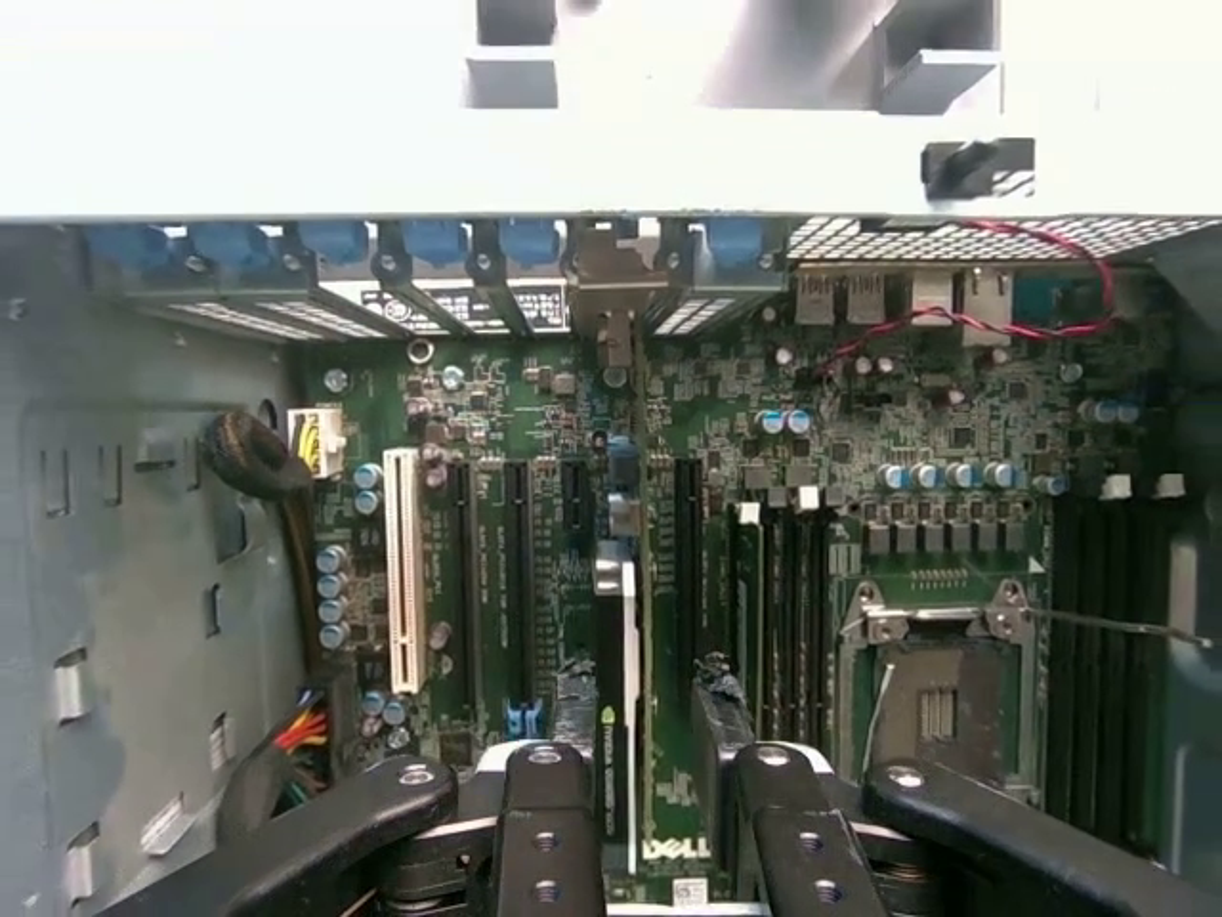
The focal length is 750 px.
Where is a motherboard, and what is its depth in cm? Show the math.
Pixel: (795, 505)
Edges: (327, 650), (1077, 538)
Span in pixels = sqrt((1077 - 327)**2 + (650 - 538)**2) = 758 px
Real span ~ 28.2 cm
Depth = focal length * real span / span in pixels = 750 * 28.2 / 758 = 27.9 cm
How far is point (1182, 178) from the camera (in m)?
0.125
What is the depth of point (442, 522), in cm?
27.3
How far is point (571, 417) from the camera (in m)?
0.273
